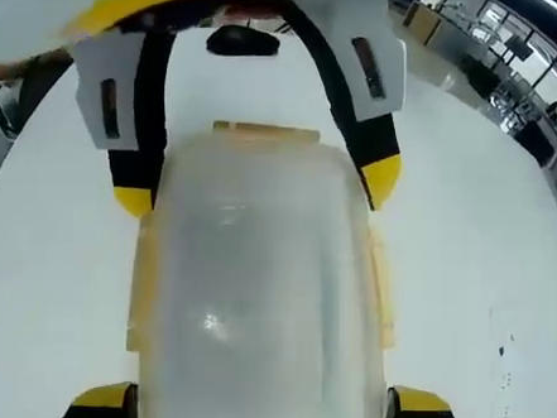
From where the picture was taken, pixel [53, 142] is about 20.5 centimeters away.
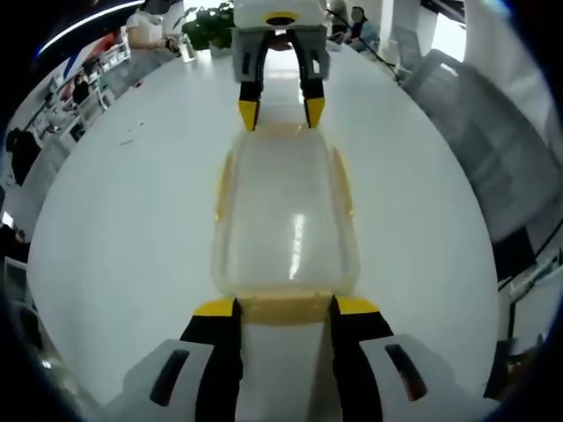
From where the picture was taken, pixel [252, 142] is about 20.3 centimeters away.
